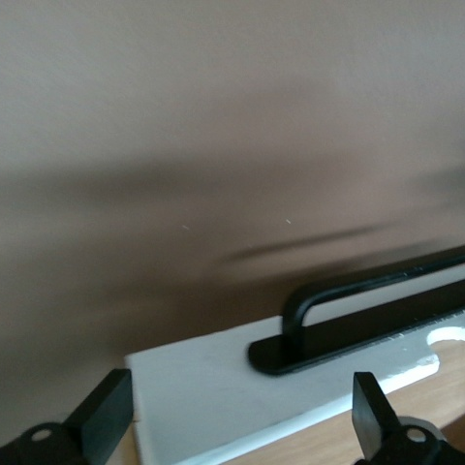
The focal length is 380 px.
How much lateral travel brings the tool tip in line with the handle located at (x=317, y=293) (centimeters)?
=> Maybe 4.0 cm to the right.
In the wrist image, what vertical offset does the handle located at (x=317, y=293) have from the end effector's pointing axis (centimeters)?
=> Approximately 2.3 cm up.
I want to know how far the handle located at (x=317, y=293) is from the camera. Give it in centimeters.
=> I'd estimate 22.5 cm.
